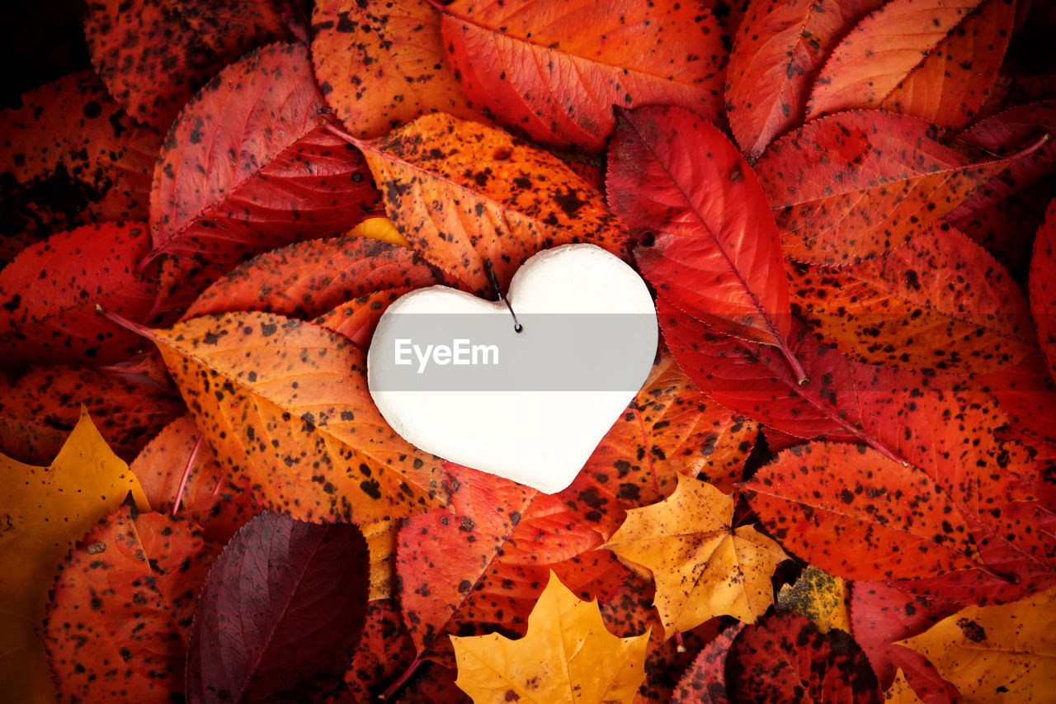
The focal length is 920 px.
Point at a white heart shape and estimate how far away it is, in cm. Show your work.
Location: (525, 371)
Endpoints: (379, 409), (656, 323)
Apparent size = √((656 − 379)² + (409 − 323)²) = 290 px
Physical size ≈ 7.1 cm
Depth = focal length × physical size ÷ apparent size = 920 × 7.1 ÷ 290 = 22.5 cm
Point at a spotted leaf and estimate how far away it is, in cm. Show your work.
Location: (294, 418)
Endpoints: (172, 327), (421, 511)
Apparent size = √((421 − 172)² + (511 − 327)²) = 310 px
Physical size ≈ 7.6 cm
Depth = focal length × physical size ÷ apparent size = 920 × 7.6 ÷ 310 = 22.6 cm
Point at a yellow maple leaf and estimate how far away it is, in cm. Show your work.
Location: (700, 557)
Endpoints: (629, 511), (769, 606)
Apparent size = √((769 − 629)² + (606 − 511)²) = 169 px
Physical size ≈ 4.4 cm
Depth = focal length × physical size ÷ apparent size = 920 × 4.4 ÷ 169 = 24.0 cm
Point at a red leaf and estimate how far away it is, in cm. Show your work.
Location: (701, 222)
Endpoints: (634, 112), (800, 376)
Apparent size = √((800 − 634)² + (376 − 112)²) = 312 px
Physical size ≈ 7.7 cm
Depth = focal length × physical size ÷ apparent size = 920 × 7.7 ÷ 312 = 22.7 cm
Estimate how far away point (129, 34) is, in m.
0.23
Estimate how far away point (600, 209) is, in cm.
23.3
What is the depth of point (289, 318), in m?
0.23
